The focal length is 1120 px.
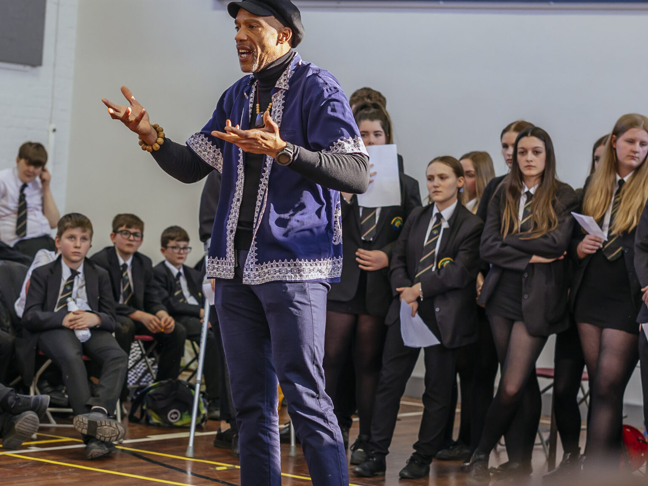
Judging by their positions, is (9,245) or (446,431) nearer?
(446,431)

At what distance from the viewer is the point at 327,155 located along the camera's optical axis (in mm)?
2955

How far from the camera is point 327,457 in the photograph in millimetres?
3091

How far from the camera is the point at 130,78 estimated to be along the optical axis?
9556mm

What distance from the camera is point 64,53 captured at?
965cm

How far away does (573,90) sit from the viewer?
25.9ft

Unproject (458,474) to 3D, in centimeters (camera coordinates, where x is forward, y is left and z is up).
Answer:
(547, -66, -113)

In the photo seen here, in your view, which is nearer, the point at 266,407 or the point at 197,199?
the point at 266,407

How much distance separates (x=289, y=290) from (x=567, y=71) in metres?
5.32

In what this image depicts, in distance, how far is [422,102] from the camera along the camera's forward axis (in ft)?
27.6

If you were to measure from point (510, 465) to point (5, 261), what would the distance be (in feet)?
10.9

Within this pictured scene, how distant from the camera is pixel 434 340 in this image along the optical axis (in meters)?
5.32

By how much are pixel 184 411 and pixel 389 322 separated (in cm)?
168

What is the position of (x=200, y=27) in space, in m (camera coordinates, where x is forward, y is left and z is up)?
(9.26, 1.02, 1.79)

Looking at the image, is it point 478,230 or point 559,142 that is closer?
point 478,230

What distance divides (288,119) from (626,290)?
2338mm

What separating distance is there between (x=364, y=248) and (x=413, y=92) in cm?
320

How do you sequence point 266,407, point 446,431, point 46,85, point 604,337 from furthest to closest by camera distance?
1. point 46,85
2. point 446,431
3. point 604,337
4. point 266,407

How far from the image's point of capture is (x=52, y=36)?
9551 mm

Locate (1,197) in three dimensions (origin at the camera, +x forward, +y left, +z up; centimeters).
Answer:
(833, 244, 34)

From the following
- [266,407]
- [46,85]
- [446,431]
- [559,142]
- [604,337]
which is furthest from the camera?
[46,85]

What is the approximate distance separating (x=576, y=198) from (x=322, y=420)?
99.5 inches

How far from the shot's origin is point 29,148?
8.32 metres
